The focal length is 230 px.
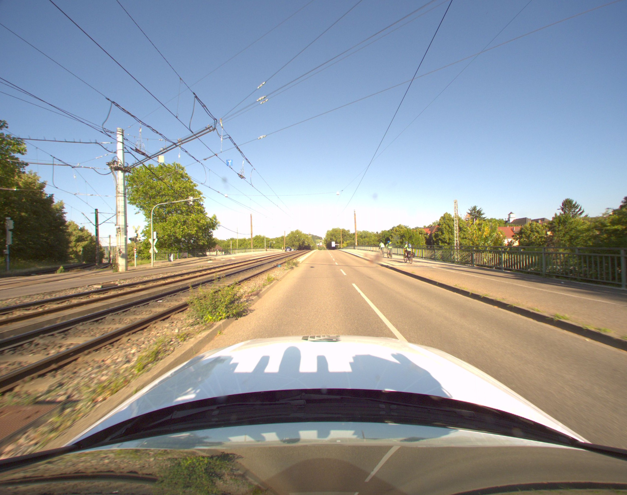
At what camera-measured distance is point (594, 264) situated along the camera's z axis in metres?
8.39

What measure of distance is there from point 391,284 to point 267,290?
4897 mm

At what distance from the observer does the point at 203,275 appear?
12.9m

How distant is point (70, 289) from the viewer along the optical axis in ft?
28.4

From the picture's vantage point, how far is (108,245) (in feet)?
216

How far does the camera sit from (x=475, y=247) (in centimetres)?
1410

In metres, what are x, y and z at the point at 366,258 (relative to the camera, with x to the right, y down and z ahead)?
(5.13, 1.24, 24.61)

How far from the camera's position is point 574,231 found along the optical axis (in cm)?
902

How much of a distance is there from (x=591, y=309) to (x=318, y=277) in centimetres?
903

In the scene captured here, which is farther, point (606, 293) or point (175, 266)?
point (175, 266)

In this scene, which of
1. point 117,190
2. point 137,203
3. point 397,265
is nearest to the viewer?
point 397,265

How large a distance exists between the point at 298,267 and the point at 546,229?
90836 mm

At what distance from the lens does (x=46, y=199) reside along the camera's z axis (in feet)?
96.0

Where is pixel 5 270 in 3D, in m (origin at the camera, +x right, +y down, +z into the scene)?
(-25.27, 1.91, 19.00)

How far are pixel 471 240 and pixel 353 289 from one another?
36.1 ft

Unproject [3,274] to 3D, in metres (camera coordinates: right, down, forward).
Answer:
(-23.97, 2.18, 17.92)

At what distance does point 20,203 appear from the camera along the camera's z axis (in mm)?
24261

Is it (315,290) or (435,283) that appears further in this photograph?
(435,283)

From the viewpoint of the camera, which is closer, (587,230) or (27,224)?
(587,230)

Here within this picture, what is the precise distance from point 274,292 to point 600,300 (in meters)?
8.64

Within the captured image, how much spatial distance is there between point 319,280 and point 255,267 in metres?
7.85

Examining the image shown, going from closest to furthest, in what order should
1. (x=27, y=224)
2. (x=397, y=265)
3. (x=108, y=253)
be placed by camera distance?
(x=397, y=265)
(x=27, y=224)
(x=108, y=253)

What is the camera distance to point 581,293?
6487 millimetres
